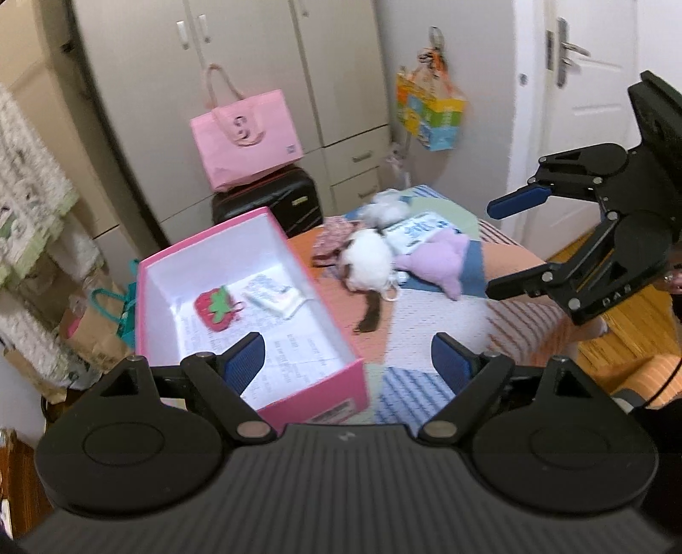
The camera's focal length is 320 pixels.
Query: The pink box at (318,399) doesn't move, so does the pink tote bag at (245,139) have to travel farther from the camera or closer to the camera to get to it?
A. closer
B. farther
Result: A
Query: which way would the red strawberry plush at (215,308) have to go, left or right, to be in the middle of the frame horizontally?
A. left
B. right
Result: B
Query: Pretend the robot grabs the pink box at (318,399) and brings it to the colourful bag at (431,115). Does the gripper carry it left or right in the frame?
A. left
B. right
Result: B
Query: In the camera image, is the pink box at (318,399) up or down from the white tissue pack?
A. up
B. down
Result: B
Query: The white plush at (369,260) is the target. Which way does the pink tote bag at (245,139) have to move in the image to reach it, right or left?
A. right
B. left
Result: A
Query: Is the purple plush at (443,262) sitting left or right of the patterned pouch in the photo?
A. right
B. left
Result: A
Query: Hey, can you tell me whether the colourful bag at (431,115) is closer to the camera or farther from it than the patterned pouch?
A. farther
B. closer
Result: A
